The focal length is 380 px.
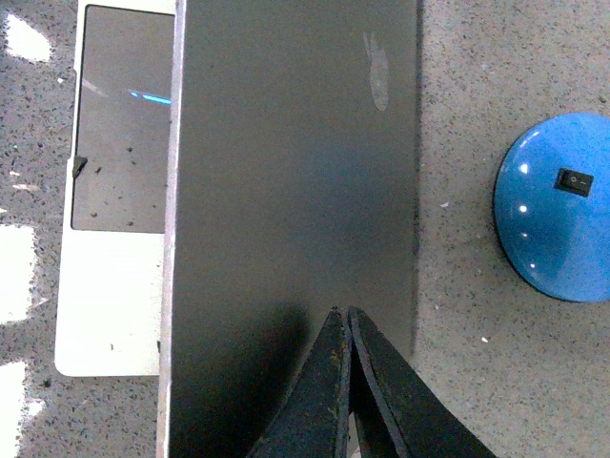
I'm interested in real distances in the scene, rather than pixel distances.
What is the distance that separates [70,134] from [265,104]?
0.185 m

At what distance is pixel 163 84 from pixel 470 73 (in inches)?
8.41

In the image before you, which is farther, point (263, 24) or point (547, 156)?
point (547, 156)

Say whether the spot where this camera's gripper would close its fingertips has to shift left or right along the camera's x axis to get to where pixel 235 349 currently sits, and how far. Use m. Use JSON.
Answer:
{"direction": "left", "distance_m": 0.023}

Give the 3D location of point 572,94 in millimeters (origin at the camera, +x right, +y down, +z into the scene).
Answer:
(206, -107, 291)

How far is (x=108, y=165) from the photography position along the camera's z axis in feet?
0.732

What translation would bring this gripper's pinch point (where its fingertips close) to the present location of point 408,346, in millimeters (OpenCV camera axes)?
(58, 50, 142)

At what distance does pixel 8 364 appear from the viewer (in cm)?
21.4

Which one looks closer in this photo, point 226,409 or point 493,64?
point 226,409

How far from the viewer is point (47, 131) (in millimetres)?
222

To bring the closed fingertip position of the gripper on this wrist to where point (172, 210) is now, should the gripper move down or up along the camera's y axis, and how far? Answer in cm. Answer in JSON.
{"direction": "up", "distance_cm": 2.7}

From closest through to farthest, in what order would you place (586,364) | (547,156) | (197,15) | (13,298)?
(197,15), (13,298), (547,156), (586,364)

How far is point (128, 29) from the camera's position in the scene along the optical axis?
0.227m

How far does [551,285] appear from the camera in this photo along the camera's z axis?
0.267 metres

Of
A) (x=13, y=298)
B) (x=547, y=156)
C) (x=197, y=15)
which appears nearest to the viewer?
(x=197, y=15)

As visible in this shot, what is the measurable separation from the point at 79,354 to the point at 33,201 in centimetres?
9.3

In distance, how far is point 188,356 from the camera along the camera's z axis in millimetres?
74

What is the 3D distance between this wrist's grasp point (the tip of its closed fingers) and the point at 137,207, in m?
0.168

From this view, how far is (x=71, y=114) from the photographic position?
0.224 meters

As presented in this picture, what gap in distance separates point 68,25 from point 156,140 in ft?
0.288

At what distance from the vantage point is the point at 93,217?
22.2 cm

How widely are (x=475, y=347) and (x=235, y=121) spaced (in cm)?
25.0

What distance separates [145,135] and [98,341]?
12.4 cm

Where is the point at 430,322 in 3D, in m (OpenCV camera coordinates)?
(0.086, 0.062, 0.262)

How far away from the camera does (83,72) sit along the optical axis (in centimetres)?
22.4

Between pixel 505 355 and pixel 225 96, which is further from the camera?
pixel 505 355

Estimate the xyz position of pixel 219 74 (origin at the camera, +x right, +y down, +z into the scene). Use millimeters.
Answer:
(-18, -34, 81)
